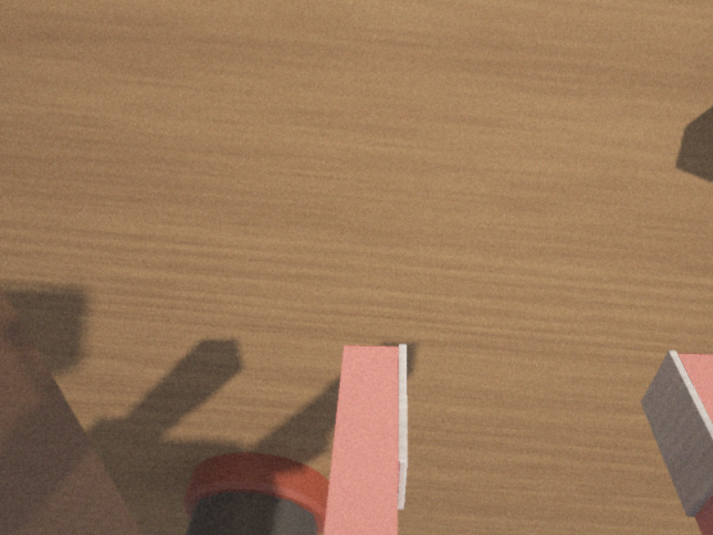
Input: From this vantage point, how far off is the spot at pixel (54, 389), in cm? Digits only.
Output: 151.6
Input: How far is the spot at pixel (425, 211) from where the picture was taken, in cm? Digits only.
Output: 18.7
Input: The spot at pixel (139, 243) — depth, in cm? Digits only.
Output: 21.1
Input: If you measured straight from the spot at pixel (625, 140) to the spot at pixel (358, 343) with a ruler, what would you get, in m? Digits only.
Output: 0.138
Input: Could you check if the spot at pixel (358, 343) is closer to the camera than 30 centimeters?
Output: yes
